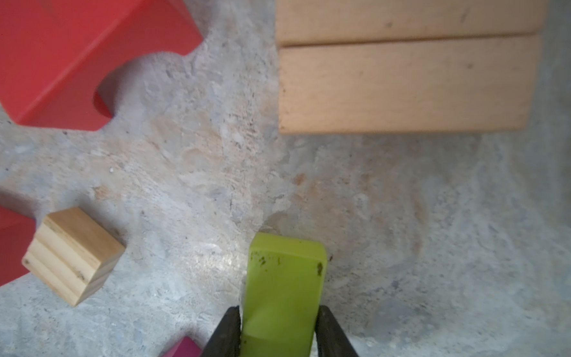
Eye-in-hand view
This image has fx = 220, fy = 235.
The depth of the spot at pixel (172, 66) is 8.9 centimetres.
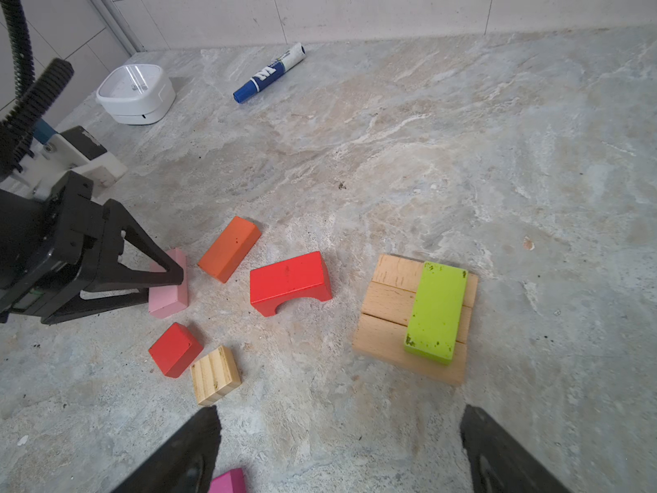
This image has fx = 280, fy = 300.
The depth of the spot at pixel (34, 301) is 18.7 centimetres.
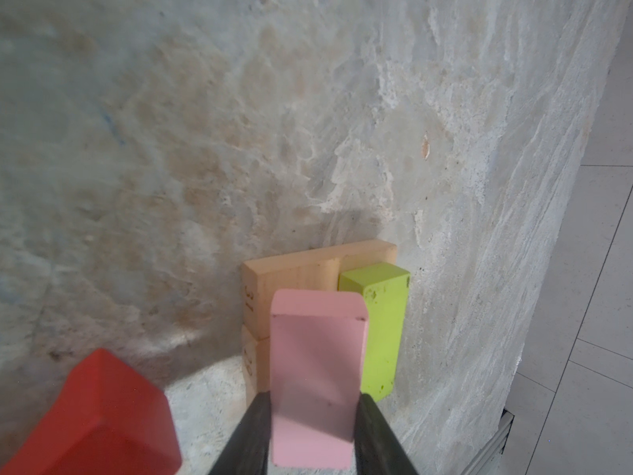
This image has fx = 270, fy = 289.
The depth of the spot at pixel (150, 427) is 6.8 centimetres.
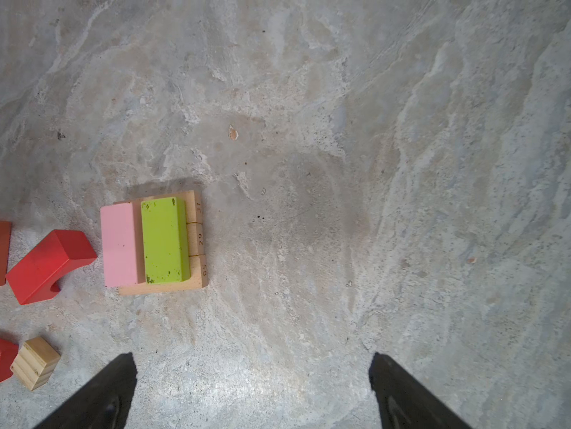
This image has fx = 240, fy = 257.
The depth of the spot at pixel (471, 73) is 20.6 centimetres.
